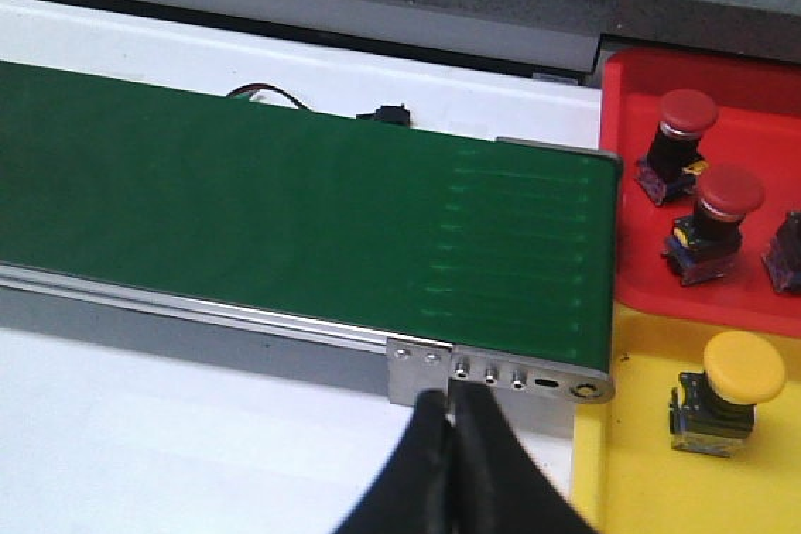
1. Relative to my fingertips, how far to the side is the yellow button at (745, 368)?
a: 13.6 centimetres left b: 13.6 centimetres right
b
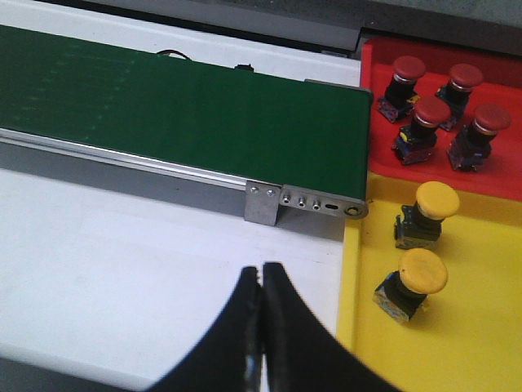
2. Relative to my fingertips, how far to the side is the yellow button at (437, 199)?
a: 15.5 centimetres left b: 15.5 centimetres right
b
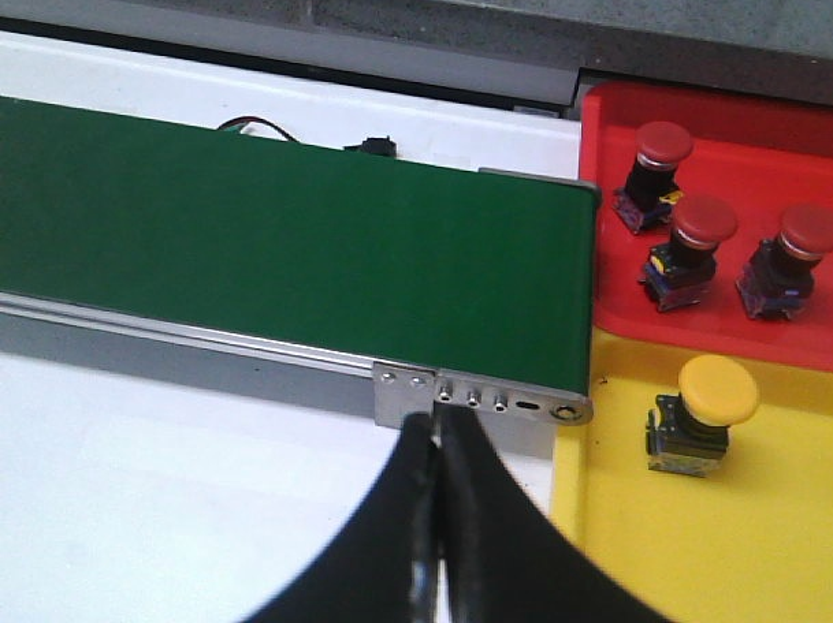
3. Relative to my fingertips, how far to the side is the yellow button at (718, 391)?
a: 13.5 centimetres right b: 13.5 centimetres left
a
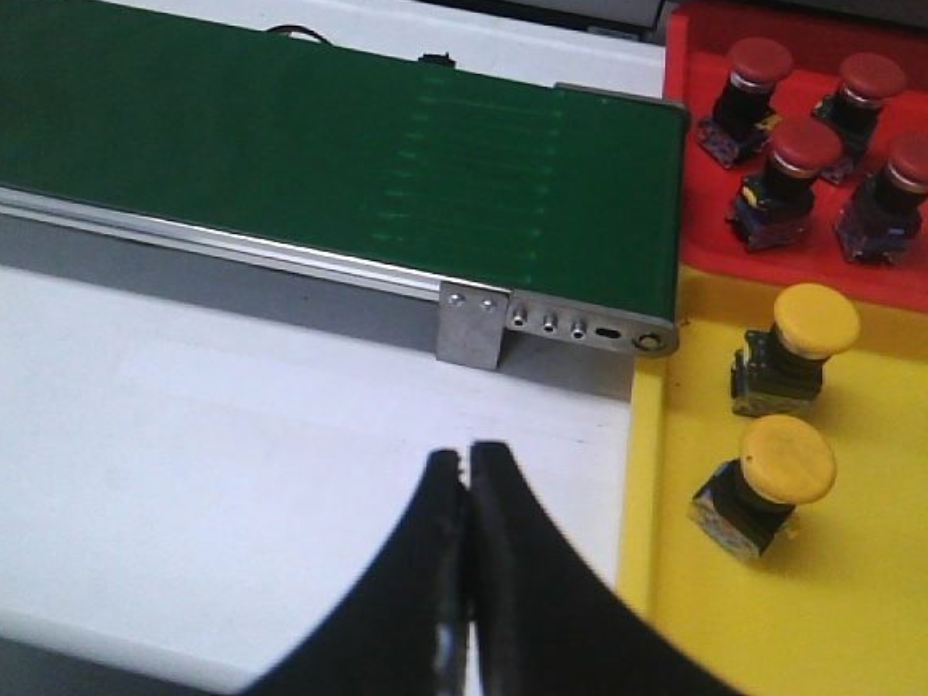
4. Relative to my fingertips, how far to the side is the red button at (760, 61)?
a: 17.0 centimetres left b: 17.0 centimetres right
b
